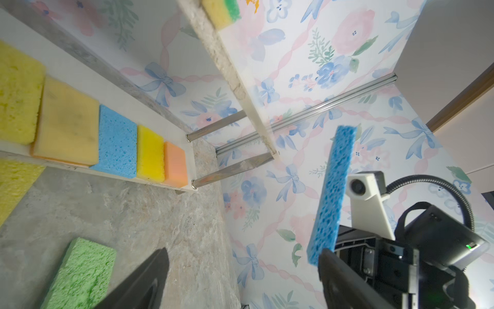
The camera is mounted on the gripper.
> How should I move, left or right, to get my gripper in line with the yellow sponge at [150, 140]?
left
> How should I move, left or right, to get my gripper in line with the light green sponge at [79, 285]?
left
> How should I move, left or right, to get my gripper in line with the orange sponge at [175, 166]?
left
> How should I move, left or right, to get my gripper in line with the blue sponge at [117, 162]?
left
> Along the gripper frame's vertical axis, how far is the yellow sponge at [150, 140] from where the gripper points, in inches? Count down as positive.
2.3
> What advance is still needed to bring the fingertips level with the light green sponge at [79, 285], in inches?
3.6
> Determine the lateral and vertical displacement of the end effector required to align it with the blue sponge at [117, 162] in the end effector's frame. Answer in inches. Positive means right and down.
-9.0, 2.4
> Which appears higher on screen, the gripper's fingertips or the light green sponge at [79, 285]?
the gripper's fingertips
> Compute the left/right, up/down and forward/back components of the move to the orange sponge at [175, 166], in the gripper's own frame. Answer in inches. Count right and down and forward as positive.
-6.6, 5.1, 13.0
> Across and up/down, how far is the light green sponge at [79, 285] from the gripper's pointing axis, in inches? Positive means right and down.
-9.5, 7.3
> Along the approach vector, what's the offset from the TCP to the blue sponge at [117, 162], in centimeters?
22.3
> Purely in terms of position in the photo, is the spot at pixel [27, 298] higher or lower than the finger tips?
lower
